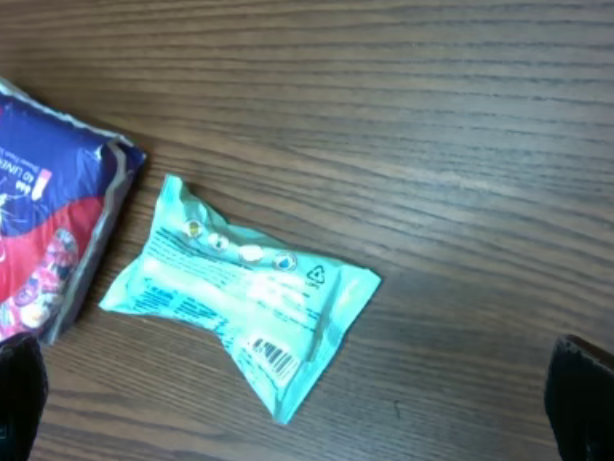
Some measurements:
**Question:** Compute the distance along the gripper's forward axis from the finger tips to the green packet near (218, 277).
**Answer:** 145 millimeters.

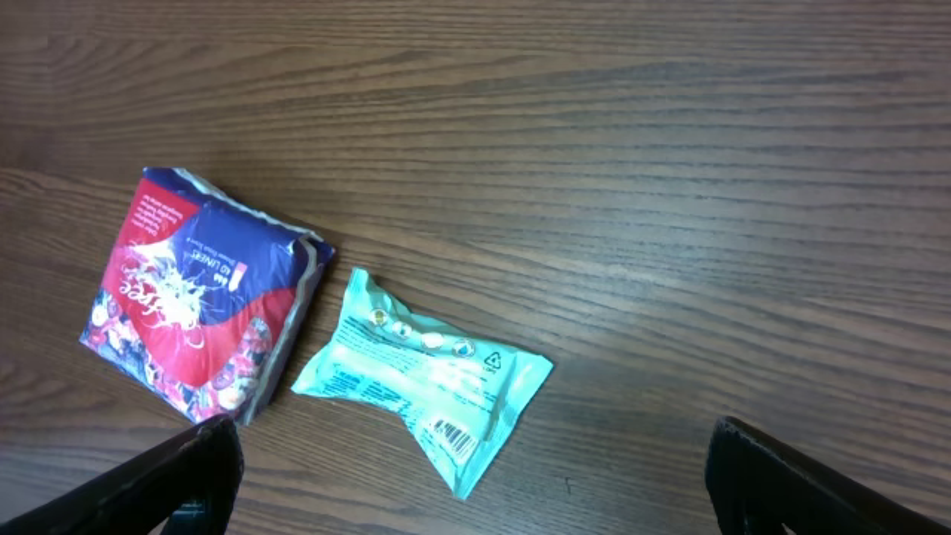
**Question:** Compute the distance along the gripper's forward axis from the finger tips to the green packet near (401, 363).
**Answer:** 146 millimeters.

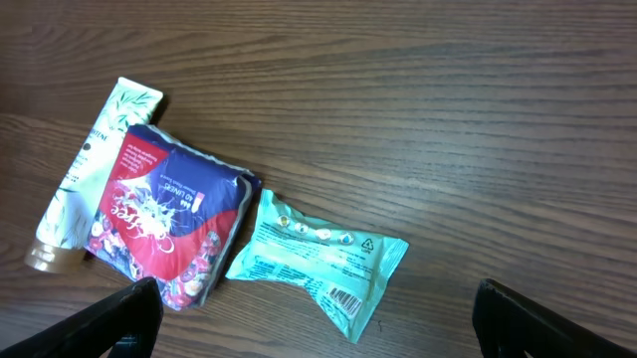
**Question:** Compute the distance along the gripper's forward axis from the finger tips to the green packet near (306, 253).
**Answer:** 136 millimeters.

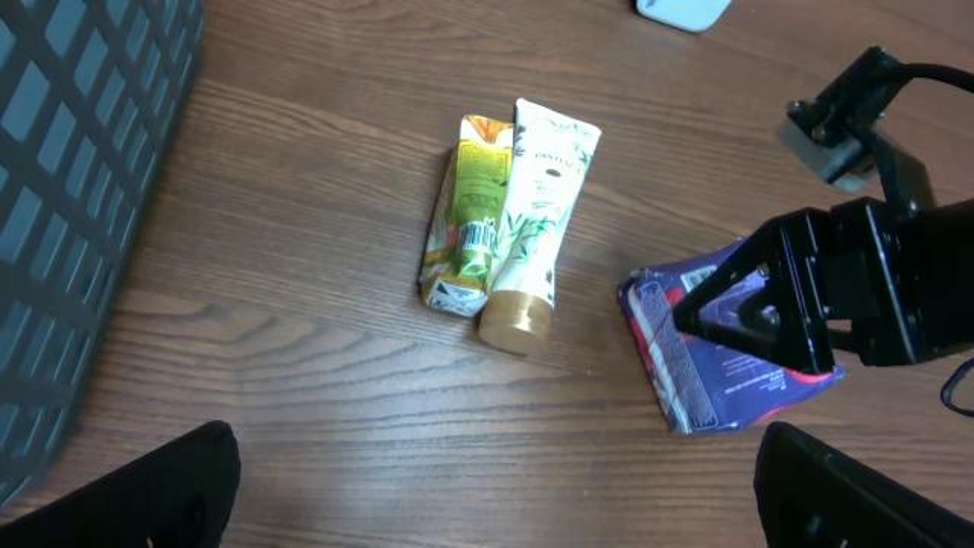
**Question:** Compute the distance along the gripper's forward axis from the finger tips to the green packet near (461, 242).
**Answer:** 217 millimeters.

